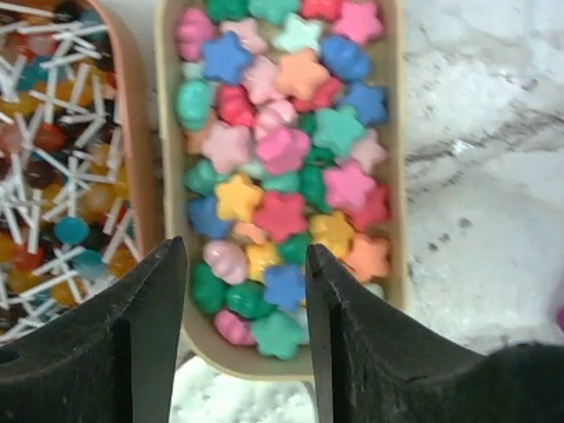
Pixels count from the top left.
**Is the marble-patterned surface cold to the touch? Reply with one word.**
Unknown

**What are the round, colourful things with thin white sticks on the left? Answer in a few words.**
They look like lollipops.

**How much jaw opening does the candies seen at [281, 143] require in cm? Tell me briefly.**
Approximately 2.3 centimeters.

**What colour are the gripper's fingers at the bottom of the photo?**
The gripper's fingers are black.

